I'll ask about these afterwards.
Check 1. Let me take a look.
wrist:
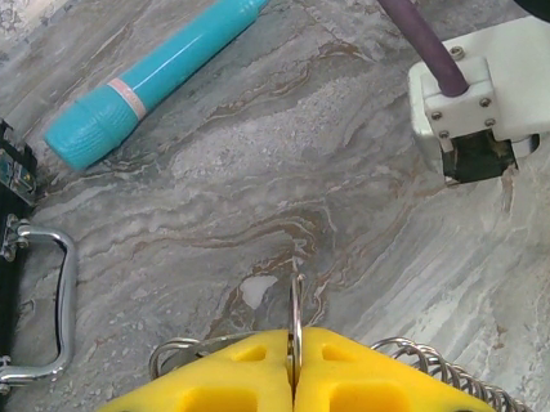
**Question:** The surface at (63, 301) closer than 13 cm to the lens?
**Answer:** No

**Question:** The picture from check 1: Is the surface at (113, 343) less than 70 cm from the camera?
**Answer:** Yes

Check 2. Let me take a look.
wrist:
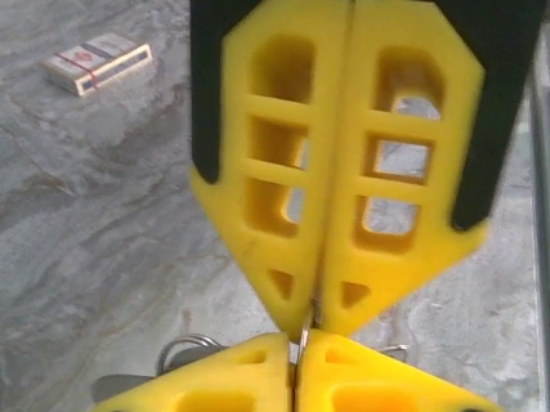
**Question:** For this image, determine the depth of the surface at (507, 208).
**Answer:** 36.0 cm

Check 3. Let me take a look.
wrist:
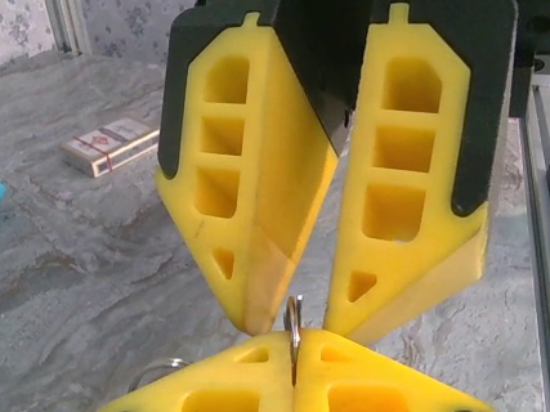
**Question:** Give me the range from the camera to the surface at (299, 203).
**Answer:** 12.4 cm

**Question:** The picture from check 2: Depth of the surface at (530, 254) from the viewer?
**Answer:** 33.1 cm

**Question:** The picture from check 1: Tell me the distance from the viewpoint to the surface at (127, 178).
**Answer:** 37.2 cm

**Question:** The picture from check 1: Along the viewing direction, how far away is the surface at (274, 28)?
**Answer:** 41.9 cm

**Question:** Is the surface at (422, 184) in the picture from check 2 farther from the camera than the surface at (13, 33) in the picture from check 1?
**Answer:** No

